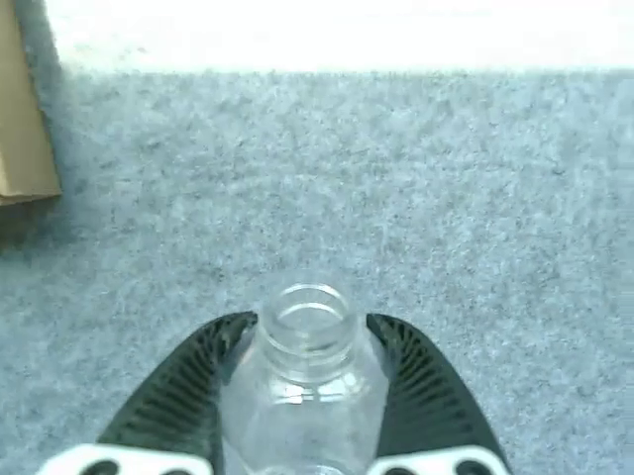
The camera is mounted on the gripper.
the cardboard box at [22, 128] camera range: 6.5 inches
the spot at [27, 335] distance from the cardboard box at [22, 128]: 3.5 inches
point-to-point distance the spot at [579, 246]–the spot at [81, 141]: 8.8 inches
the spot at [81, 141] depth value: 7.2 inches
the spot at [579, 246] camera distance: 8.3 inches
the spot at [452, 45] depth (from camera): 7.5 inches
real distance the spot at [293, 231] to the spot at [452, 45]: 4.1 inches
viewer distance to the spot at [365, 228]: 7.9 inches
